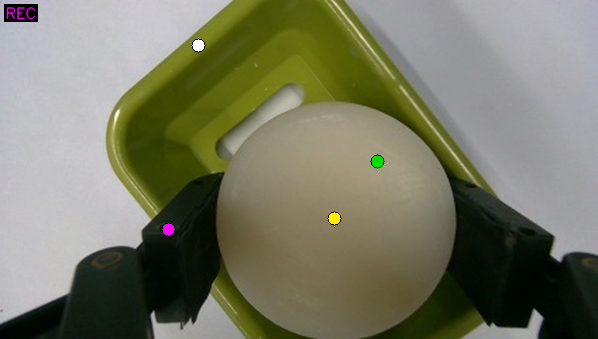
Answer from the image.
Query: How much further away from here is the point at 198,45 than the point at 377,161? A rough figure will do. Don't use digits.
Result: Twenty-two millimetres.
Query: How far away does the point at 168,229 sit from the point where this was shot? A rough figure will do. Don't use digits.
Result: Sixty-five millimetres.
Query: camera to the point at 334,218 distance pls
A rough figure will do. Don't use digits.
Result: Seventy-four millimetres.
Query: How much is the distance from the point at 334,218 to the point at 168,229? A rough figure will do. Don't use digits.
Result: Thirty-eight millimetres.
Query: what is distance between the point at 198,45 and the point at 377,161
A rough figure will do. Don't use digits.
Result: Sixty-six millimetres.
